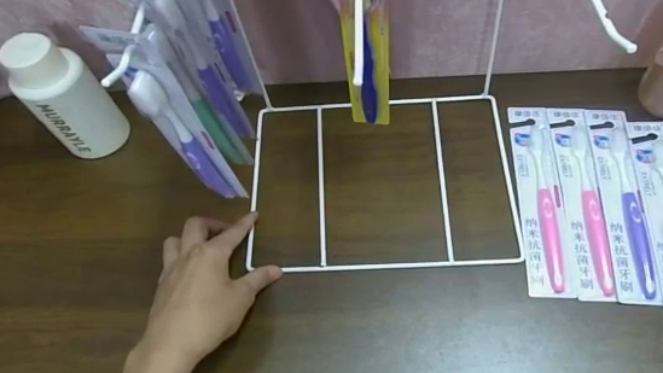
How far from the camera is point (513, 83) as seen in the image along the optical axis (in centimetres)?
64.0

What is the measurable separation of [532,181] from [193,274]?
0.332 m

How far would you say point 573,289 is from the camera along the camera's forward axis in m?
0.511

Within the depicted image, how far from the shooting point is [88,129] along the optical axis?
60.5 cm

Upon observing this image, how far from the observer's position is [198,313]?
17.61 inches

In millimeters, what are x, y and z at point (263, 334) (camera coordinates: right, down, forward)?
(-60, 147, 527)

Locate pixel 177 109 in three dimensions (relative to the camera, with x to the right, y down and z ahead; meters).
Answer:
(-0.099, -0.055, 0.377)

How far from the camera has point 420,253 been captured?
0.543m

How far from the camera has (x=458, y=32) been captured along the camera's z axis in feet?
1.913

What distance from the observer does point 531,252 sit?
20.86 inches

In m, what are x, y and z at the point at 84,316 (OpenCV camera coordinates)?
(-0.234, 0.137, 0.560)

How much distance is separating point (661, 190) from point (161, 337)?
1.512 ft

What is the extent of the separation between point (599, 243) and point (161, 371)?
387mm

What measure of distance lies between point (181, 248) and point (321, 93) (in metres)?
0.259

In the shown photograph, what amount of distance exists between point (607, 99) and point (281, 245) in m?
0.385

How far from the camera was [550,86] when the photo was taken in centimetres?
63.4

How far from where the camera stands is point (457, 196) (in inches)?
22.40
